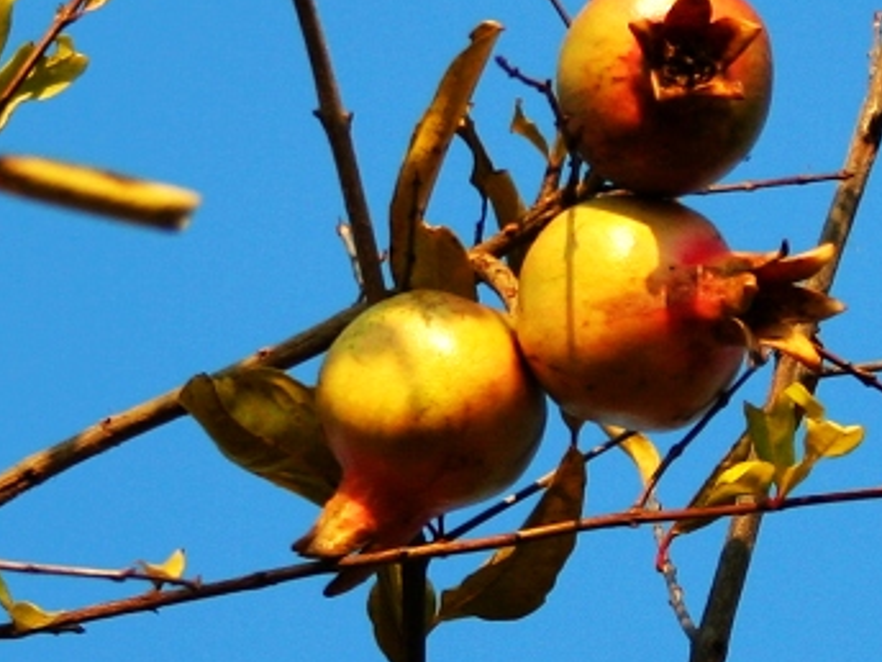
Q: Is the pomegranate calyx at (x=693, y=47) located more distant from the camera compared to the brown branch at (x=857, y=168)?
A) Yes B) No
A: B
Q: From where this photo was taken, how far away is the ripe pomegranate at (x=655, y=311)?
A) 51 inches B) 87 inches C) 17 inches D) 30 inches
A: D
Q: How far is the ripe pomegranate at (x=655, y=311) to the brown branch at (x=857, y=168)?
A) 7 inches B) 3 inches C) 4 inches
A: A
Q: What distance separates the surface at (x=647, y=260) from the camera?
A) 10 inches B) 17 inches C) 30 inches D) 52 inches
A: C
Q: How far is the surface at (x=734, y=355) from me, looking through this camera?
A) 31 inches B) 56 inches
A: A
